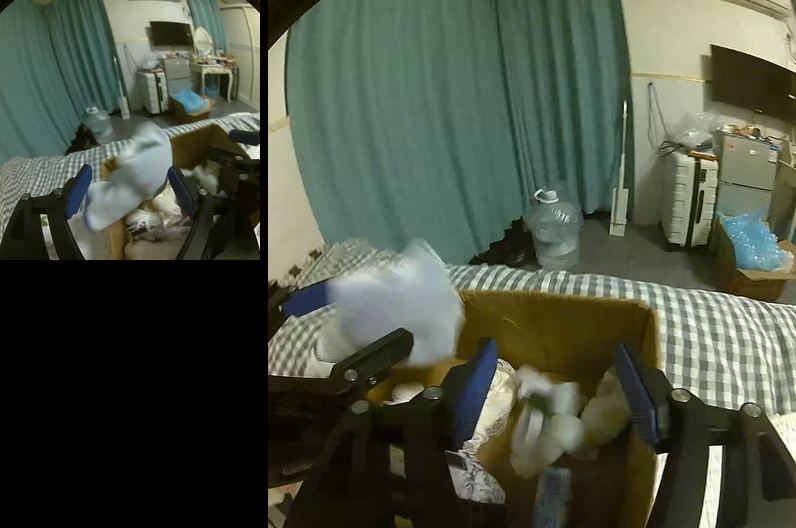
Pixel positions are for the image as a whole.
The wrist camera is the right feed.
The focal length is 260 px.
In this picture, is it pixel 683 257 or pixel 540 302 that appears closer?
pixel 540 302

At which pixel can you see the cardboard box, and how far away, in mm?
(557, 326), 183 mm

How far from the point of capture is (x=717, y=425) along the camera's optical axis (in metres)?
0.053

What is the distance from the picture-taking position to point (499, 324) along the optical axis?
0.200 m

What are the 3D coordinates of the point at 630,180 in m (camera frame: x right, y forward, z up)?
(0.697, 1.703, 0.604)

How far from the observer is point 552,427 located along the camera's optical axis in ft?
0.539

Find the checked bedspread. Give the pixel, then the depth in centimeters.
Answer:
[746,330], 21.5 centimeters

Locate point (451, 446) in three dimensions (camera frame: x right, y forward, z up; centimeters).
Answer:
(-2.5, 5.9, -5.2)

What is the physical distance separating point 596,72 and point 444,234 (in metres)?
1.458

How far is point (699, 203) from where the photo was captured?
124.8 cm

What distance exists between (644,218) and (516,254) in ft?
3.230

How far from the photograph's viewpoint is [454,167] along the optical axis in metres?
1.291

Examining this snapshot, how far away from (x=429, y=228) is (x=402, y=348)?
1.171m

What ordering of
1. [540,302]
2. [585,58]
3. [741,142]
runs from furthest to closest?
[585,58]
[741,142]
[540,302]

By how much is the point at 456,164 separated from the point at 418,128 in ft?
1.107

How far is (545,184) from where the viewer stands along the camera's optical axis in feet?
6.447

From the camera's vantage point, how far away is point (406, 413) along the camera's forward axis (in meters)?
0.066

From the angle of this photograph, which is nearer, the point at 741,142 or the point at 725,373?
the point at 725,373

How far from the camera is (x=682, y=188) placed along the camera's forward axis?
124.3 cm
